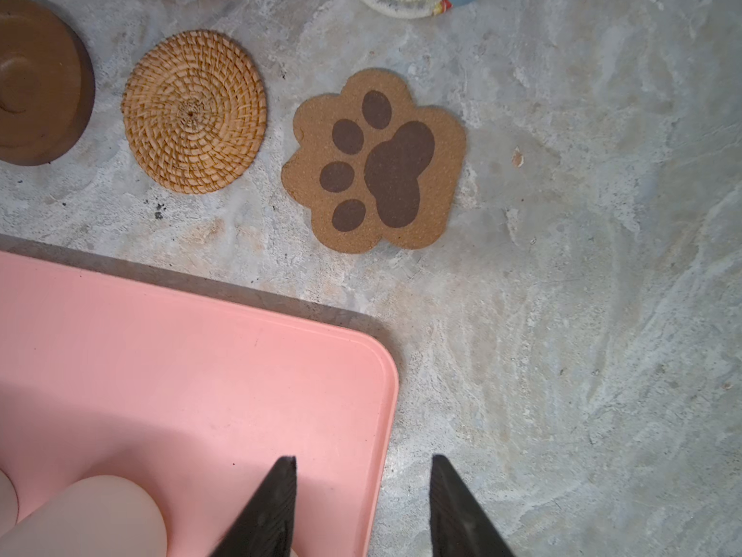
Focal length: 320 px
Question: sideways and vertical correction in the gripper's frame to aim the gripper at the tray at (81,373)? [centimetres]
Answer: left by 20.9 cm, then down by 7.8 cm

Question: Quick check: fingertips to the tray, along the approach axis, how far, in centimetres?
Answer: 13.7 cm

